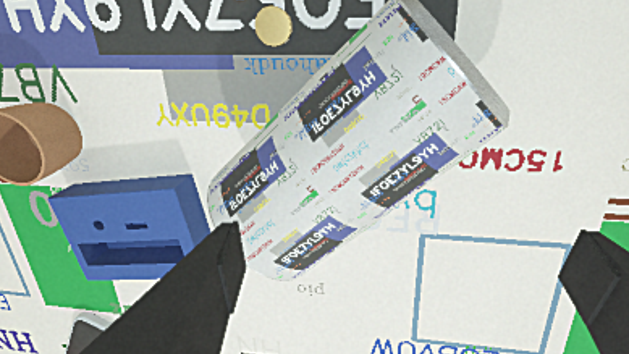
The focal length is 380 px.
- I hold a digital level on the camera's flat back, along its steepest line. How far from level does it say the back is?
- 27°.
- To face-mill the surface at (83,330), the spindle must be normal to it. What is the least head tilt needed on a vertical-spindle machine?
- 1°.
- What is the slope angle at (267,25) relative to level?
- 0°.
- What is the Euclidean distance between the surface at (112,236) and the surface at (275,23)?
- 16.0 cm.
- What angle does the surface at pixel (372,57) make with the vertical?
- 45°.
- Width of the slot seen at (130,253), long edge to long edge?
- 1.7 cm.
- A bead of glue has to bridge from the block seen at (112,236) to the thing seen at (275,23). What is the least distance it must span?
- 9.1 cm.
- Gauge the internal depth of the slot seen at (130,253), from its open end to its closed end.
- 1.9 cm.
